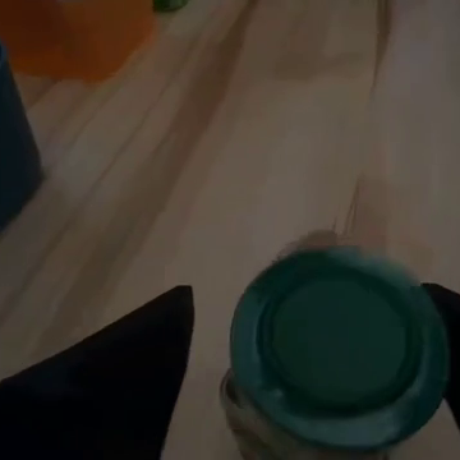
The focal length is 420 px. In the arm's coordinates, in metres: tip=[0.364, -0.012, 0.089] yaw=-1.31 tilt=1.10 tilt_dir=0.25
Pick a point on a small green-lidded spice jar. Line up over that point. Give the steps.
Small green-lidded spice jar: at (334, 387)
Spot straight below the gripper: (308, 306)
Gap right in the picture ≈ 0.003 m
Gap up in the picture ≈ -0.026 m
Picture right, in the arm's axes = (cos(yaw), sin(yaw)) = (cos(-1.31), sin(-1.31)) = (0.258, -0.966)
Picture up, in the arm's axes = (-sin(yaw), cos(yaw)) = (0.966, 0.258)
Move = gap right × picture right + gap up × picture up = 0.003 × (0.258, -0.966) + (-0.026) × (0.966, 0.258) = (-0.024, -0.010) m
Target = tip + move = (0.364, -0.012) + (-0.024, -0.010) = (0.340, -0.022) m
Distance to move = √((-0.024)² + (-0.010)²) = 0.026 m
Lined up before the move (within 0.02 m)? 0.026 ≥ 0.02, so no
